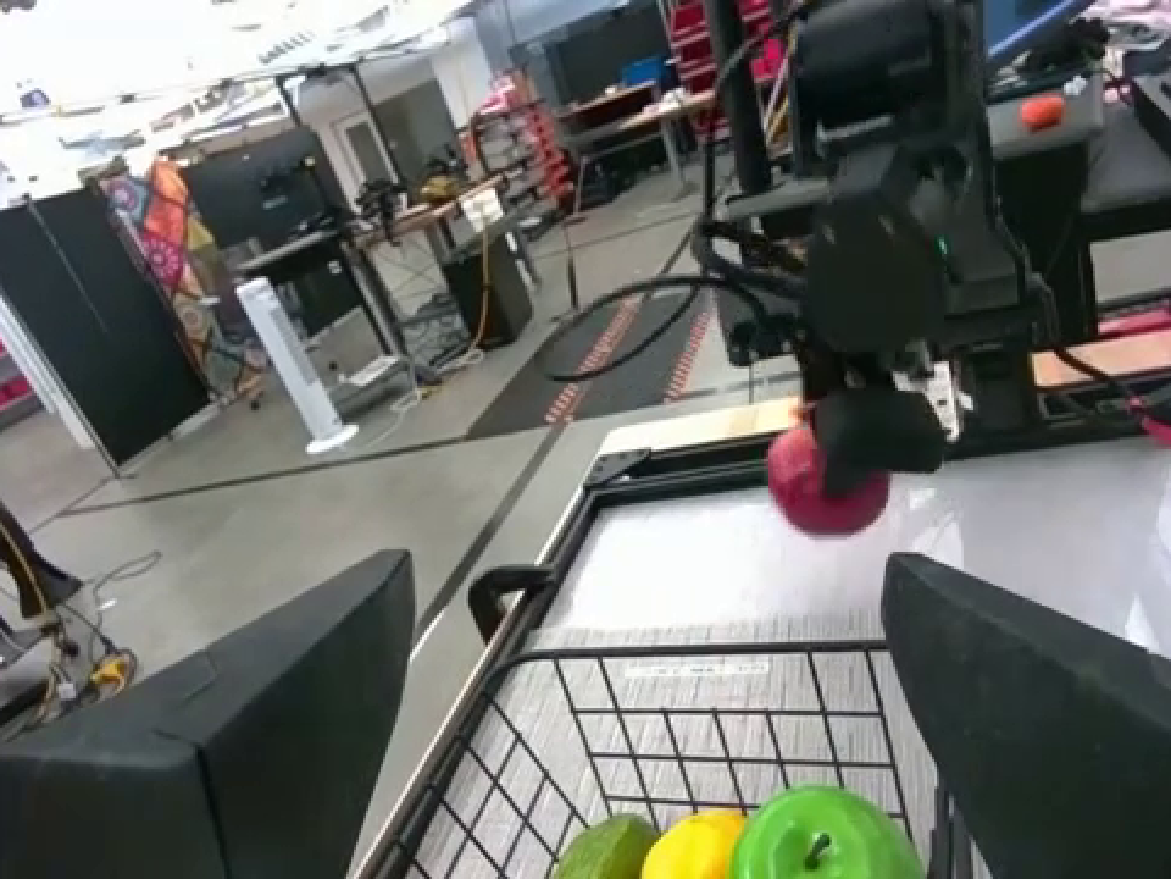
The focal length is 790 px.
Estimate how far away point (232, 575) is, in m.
3.118
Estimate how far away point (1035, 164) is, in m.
0.899
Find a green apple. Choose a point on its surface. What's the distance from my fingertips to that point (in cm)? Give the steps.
Where the fingertips would meet: pixel (653, 585), depth ≈ 11.0 cm
Green apple: pixel (820, 833), depth ≈ 31.4 cm
Ahead = object depth - fingertip depth = 31.4 - 11.0 = 20.4 cm
Right of the fingertips ≈ 8.6 cm
Down from the fingertips ≈ 13.6 cm
Straight-line distance = sqrt(ahead^2 + right^2 + down^2) = sqrt(20.4^2 + 8.6^2 + 13.6^2) = 26.0 cm
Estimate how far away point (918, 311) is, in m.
0.328
